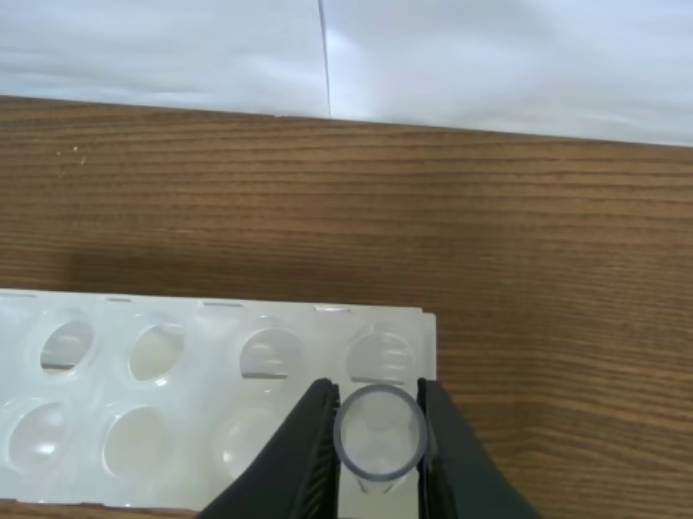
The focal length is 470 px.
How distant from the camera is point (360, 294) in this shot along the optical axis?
237 mm

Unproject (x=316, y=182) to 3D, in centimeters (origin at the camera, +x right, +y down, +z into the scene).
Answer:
(-1.6, -4.4, 27.2)

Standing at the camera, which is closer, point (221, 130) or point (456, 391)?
point (456, 391)

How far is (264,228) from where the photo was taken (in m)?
0.258

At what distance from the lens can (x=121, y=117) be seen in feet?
0.993

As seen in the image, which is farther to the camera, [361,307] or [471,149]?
[471,149]

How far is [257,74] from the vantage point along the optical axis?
0.274 m

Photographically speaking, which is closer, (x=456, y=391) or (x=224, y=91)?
(x=456, y=391)

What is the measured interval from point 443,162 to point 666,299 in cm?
13.8

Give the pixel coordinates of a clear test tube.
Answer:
[378, 430]

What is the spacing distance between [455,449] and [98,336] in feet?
0.348

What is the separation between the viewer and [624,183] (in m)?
0.262

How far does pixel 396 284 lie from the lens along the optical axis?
240 millimetres

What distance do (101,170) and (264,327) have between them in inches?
8.16

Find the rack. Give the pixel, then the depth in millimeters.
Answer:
[176,404], 127 millimeters

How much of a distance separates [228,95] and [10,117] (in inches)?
5.48

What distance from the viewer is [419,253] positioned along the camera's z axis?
0.248 metres

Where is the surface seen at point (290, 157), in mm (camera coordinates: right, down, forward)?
(-32, -60, 281)

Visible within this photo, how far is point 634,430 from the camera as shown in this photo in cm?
20.1
